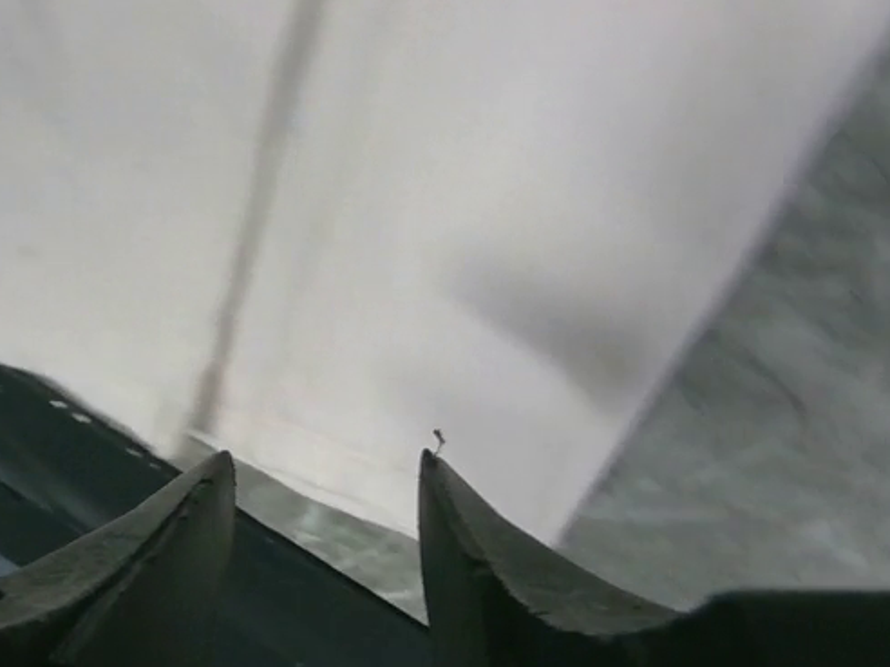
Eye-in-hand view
Prompt: Give the along-axis distance from the fingertip plane to the cloth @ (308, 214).
Response: 3.8 inches

Prompt: What lateral offset separates the cloth from the gripper's fingertips?
Response: left 0.3 inches

